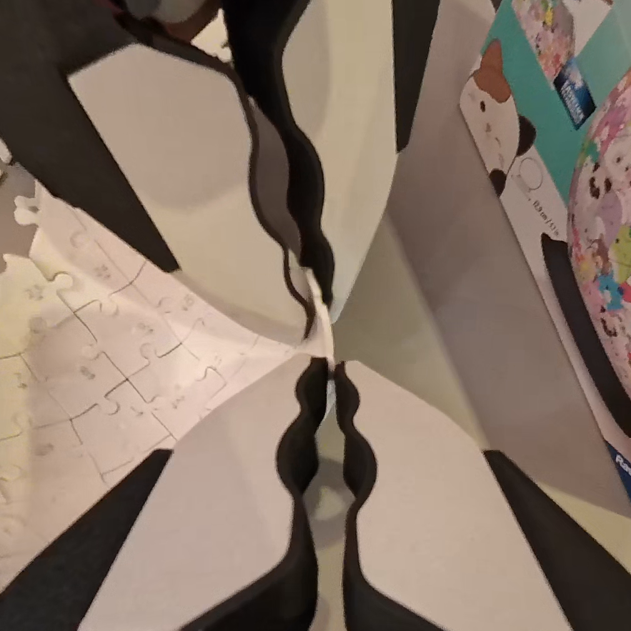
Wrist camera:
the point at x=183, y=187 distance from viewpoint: 11 cm
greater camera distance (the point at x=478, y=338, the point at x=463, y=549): The point at x=478, y=338
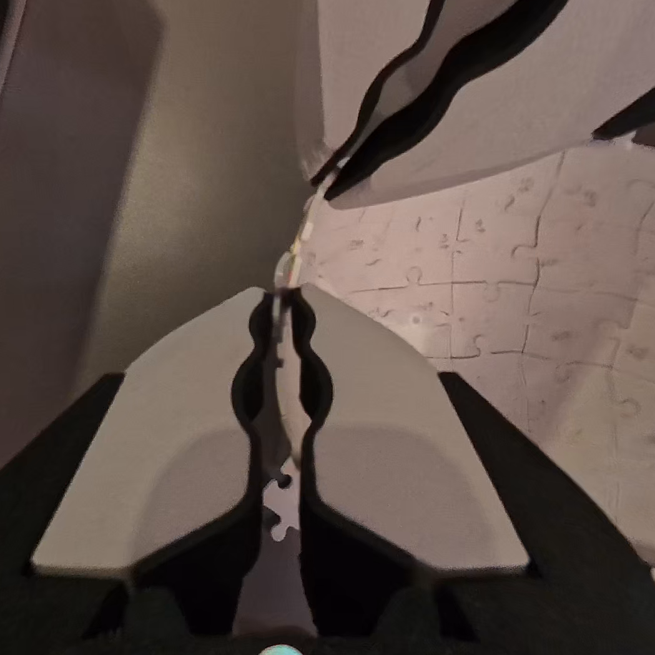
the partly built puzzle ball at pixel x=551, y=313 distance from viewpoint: 17 cm
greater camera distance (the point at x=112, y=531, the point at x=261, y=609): The point at x=261, y=609
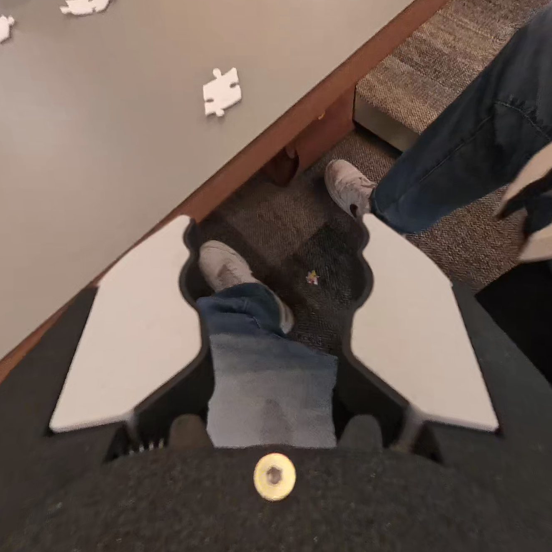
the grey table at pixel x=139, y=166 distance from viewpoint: 22 cm
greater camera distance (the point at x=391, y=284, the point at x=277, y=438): The point at x=277, y=438
